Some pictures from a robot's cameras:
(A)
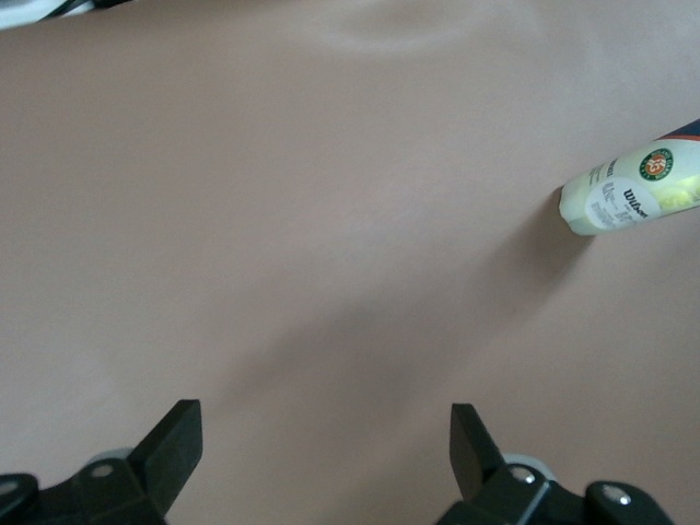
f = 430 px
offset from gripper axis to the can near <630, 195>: 0.277 m to the right, then 0.110 m up.
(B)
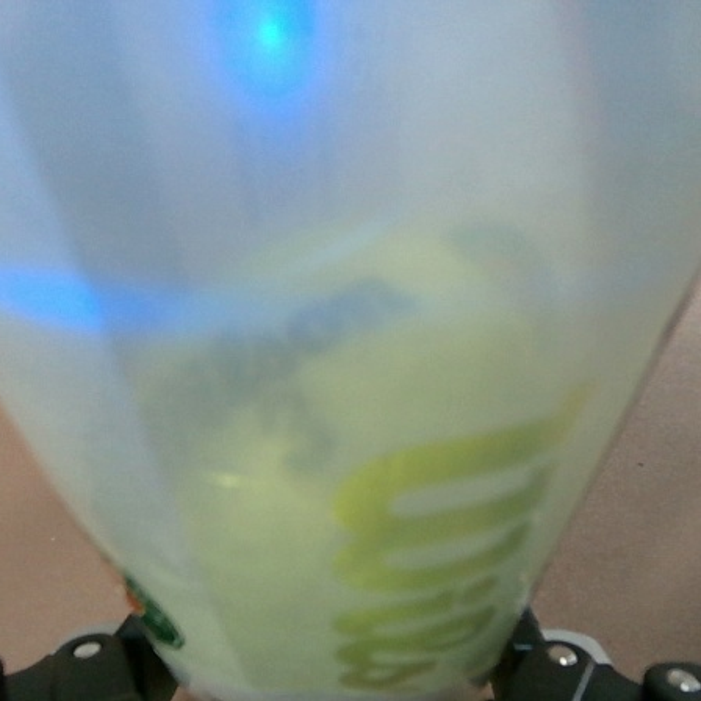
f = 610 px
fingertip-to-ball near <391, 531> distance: 0.057 m.
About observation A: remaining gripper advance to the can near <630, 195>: 0.253 m.
